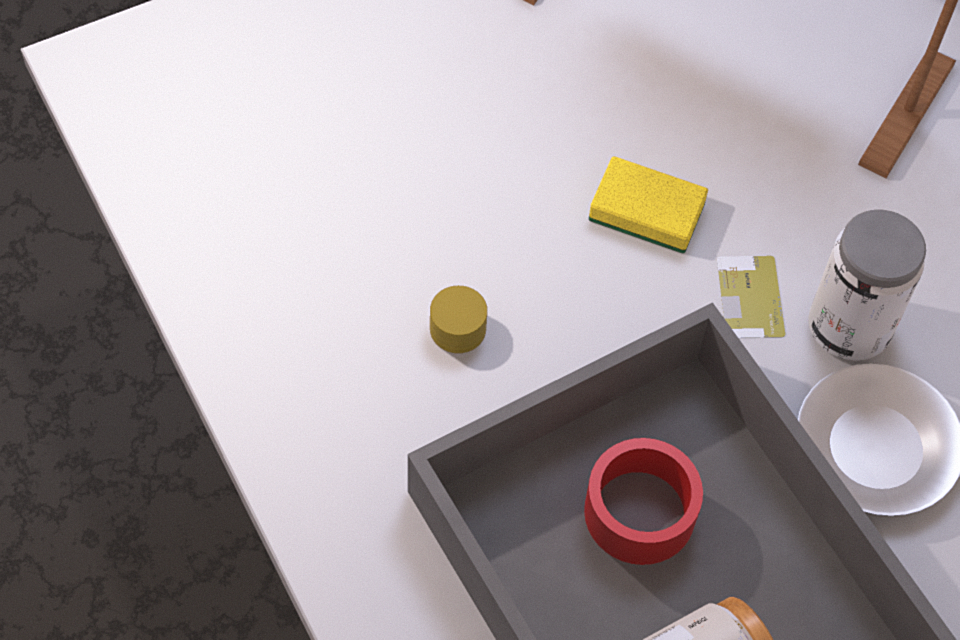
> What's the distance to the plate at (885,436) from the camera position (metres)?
1.59
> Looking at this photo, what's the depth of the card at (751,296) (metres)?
1.66
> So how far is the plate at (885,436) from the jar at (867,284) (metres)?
0.15
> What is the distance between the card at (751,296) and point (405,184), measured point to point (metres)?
0.34
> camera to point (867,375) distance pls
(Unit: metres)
1.61
